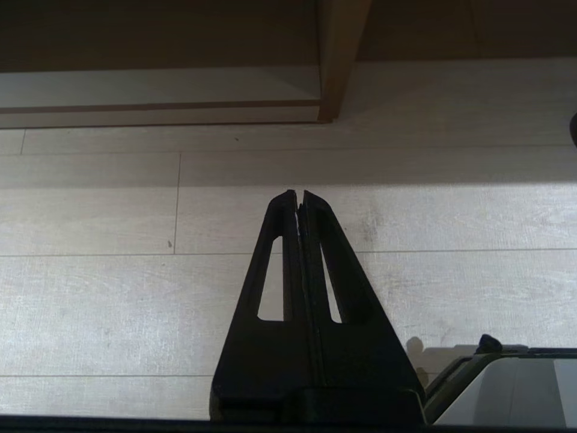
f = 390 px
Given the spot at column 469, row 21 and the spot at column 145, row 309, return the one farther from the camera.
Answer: the spot at column 469, row 21
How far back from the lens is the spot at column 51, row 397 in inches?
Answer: about 23.3 inches
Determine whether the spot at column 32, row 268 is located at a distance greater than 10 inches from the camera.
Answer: yes
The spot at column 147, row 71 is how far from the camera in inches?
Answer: about 26.9 inches
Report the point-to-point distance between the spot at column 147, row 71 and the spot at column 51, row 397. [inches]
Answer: about 22.3 inches
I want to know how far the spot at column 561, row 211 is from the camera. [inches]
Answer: about 28.1 inches
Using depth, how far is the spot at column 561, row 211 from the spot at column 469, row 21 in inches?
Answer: about 16.6 inches
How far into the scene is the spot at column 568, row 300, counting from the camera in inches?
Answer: about 26.4 inches
